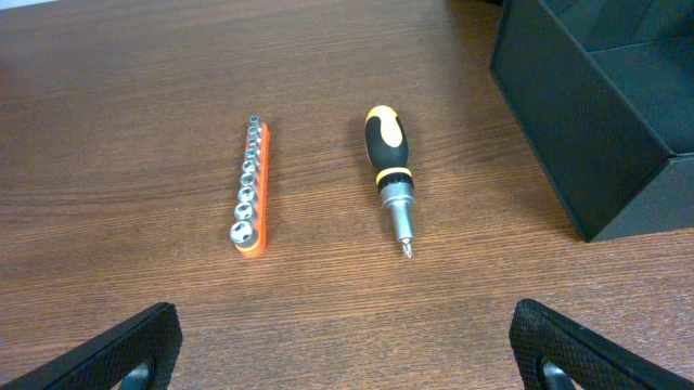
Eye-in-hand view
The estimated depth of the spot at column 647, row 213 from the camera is 18.9 cm.
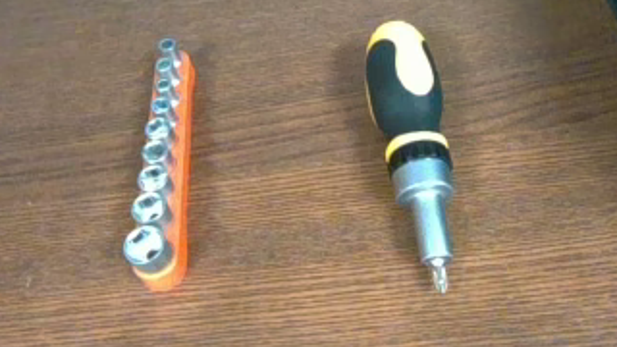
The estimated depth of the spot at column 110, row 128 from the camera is 29.5 cm.
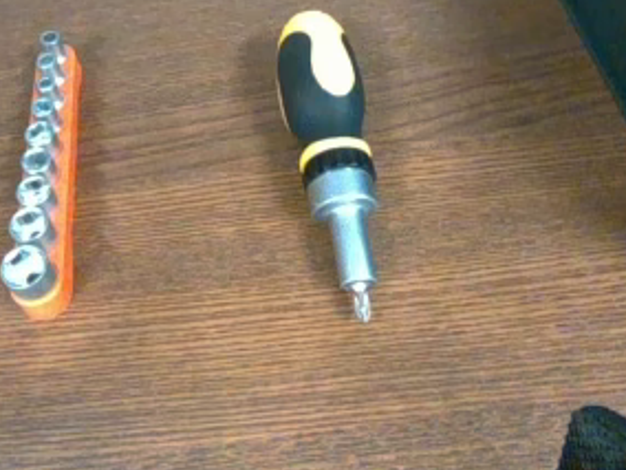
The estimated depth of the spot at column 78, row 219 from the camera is 25.3 cm.
